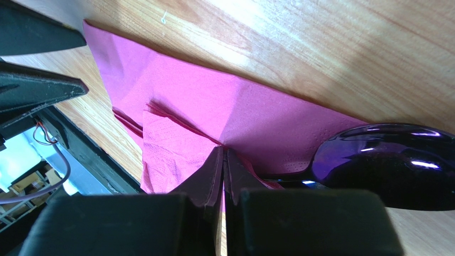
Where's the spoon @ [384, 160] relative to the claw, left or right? Right.
